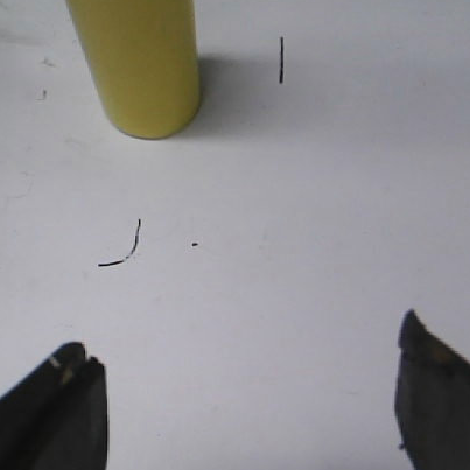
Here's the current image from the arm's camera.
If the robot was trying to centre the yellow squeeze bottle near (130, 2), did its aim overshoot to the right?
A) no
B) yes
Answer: B)
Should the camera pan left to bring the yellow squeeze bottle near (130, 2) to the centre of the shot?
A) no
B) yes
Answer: B)
